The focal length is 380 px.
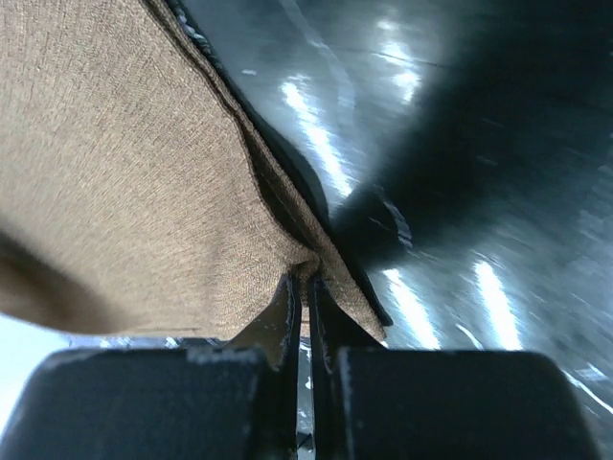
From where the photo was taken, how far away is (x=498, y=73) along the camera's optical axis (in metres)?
0.074

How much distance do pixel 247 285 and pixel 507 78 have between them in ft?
0.398

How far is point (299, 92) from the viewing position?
9.9 centimetres

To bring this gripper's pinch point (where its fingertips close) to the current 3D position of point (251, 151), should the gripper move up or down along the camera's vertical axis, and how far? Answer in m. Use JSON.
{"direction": "up", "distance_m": 0.045}

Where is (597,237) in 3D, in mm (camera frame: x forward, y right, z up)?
(84, 65, -1)

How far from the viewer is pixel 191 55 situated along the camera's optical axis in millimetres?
106

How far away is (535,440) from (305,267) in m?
0.111

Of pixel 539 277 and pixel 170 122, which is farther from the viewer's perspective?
pixel 170 122

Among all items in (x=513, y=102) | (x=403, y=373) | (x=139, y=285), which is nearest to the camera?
(x=403, y=373)

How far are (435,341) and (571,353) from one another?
0.140 ft

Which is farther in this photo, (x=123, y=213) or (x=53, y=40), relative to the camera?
(x=123, y=213)

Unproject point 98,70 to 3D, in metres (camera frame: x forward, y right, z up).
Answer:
(0.124, -0.071, 0.055)

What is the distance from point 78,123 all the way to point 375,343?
0.468ft

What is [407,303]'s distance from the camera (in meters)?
0.132

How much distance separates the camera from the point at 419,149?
0.304 feet

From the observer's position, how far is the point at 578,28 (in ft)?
0.208

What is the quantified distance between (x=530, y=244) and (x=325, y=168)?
0.058m

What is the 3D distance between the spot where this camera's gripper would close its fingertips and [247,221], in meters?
0.034

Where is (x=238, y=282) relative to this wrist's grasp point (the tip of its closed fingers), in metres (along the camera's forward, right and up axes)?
(0.014, -0.030, -0.002)

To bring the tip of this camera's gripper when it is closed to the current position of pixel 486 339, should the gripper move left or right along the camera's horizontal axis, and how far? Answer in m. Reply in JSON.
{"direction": "right", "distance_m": 0.060}

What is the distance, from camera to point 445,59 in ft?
0.252

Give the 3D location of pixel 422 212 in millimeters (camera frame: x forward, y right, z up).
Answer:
(104, 31, 6)

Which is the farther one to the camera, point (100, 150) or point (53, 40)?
point (100, 150)

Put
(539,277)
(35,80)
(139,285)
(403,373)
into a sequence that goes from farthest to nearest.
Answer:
(139,285), (35,80), (539,277), (403,373)

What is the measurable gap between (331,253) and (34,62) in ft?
0.427

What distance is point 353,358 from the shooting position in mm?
37

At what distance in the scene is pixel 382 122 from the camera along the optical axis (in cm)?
9.3
